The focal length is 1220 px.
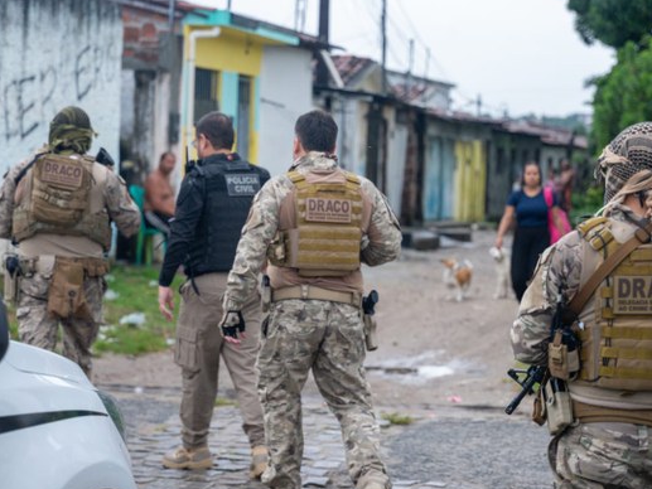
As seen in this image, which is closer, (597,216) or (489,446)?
(597,216)

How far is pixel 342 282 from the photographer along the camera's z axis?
615cm

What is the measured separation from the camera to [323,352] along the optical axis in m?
6.16

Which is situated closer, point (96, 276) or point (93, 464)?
point (93, 464)

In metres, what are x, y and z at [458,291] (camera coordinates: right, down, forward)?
(1.83, 0.66, 16.89)

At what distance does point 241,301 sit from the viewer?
6.02 metres

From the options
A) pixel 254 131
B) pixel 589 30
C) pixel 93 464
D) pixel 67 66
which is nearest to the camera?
pixel 93 464

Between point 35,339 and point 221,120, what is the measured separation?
5.54 feet

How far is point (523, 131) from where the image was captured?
4269 cm

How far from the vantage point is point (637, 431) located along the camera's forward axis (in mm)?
3770

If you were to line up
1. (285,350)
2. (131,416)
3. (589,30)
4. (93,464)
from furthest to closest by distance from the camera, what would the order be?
(589,30) → (131,416) → (285,350) → (93,464)

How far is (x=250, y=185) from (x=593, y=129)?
46.6 ft

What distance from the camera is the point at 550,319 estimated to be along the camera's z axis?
388 cm

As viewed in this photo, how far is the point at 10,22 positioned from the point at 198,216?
337 inches

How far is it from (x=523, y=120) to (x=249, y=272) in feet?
182

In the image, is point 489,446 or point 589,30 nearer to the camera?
point 489,446

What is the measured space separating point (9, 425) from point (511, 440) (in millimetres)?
5742

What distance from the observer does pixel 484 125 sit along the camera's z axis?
3799 cm

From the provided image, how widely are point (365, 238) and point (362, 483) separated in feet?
4.11

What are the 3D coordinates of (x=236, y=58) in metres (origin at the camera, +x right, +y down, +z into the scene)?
(-1.46, -3.04, 20.00)

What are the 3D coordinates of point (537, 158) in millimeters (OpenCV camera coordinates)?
(7945, -3240, 45630)

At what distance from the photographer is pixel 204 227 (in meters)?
7.16

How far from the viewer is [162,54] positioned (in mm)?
17992
